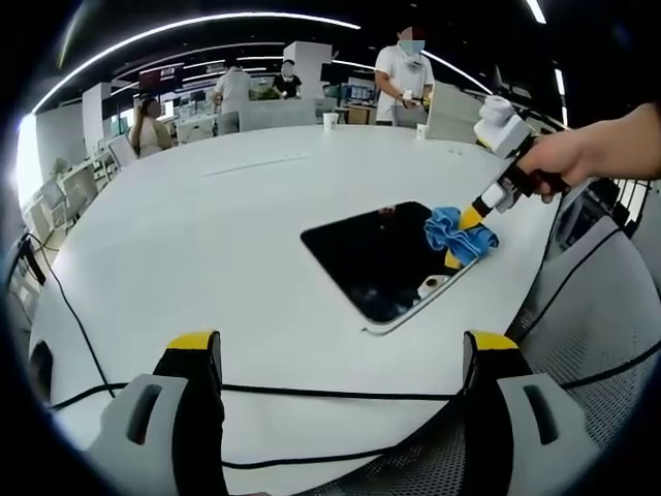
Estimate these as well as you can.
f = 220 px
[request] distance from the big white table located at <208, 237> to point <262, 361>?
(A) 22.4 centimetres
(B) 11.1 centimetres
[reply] A
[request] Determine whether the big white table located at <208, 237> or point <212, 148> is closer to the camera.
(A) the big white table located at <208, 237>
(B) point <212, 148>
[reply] A
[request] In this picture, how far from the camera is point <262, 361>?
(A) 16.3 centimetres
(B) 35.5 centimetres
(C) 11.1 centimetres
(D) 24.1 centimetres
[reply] A
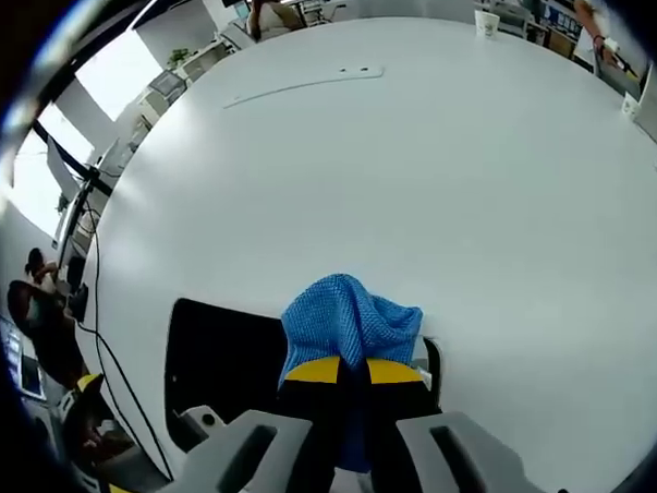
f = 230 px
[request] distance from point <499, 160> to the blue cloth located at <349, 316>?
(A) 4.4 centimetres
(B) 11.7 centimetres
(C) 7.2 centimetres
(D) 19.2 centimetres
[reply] D
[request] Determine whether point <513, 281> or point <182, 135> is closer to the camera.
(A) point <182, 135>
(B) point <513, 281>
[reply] B
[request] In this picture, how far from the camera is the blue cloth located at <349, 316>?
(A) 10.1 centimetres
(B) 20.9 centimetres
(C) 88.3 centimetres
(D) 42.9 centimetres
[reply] A
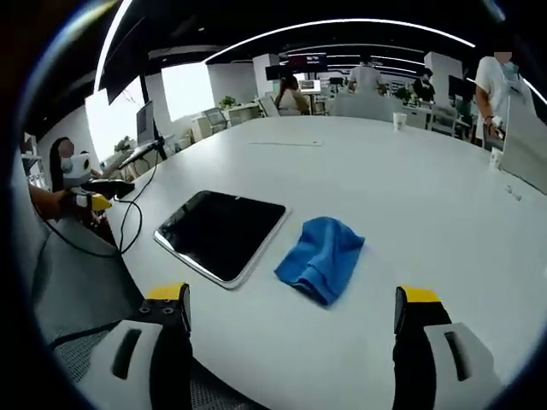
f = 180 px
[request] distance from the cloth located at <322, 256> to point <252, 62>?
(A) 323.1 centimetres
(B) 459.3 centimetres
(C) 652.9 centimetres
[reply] C
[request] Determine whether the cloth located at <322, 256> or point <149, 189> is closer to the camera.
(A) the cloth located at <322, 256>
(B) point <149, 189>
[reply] A
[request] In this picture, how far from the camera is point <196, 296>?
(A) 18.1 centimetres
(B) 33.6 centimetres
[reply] A
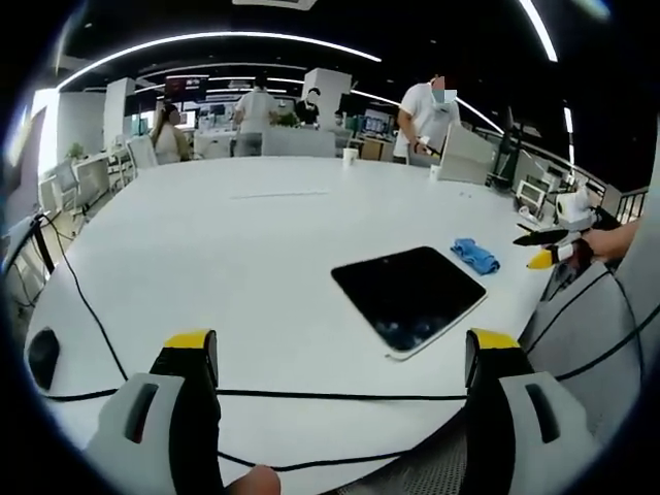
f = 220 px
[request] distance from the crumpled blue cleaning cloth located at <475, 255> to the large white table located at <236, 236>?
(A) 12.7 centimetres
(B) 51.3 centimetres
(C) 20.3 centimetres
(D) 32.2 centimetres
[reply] B
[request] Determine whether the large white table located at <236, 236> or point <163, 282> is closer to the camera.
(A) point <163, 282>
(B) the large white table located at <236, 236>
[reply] A
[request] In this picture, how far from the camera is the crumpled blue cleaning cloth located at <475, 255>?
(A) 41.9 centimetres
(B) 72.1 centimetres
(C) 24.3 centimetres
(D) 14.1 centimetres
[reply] A
